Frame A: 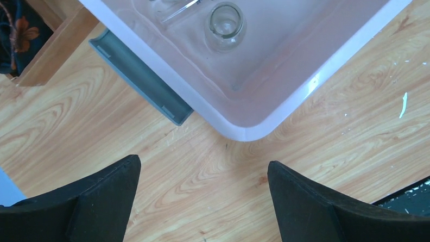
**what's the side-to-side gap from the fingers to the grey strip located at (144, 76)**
left by 5.2 cm

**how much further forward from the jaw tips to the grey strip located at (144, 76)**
approximately 8.2 cm

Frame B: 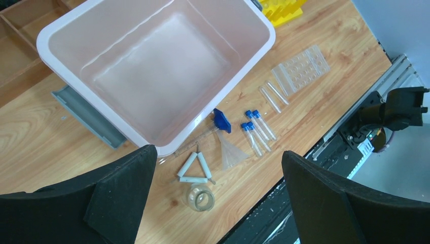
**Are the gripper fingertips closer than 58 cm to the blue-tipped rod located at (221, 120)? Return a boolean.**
true

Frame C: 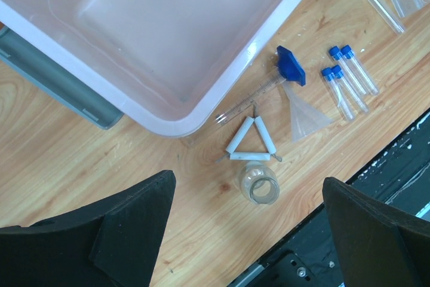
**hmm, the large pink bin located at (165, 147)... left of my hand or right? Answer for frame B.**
left

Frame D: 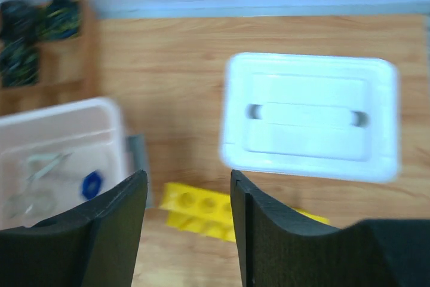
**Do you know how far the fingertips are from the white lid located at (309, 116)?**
approximately 37.6 cm

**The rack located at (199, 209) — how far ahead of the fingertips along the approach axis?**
approximately 8.2 cm

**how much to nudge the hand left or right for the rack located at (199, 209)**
right by 0.6 cm

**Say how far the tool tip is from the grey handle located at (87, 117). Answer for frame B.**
approximately 20.9 cm

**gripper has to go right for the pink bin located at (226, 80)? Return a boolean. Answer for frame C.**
false

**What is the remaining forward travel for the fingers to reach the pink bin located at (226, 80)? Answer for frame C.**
approximately 8.3 cm

